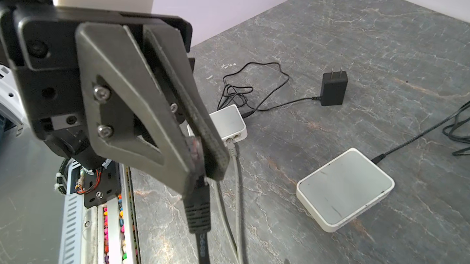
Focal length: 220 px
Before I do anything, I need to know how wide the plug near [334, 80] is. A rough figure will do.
4cm

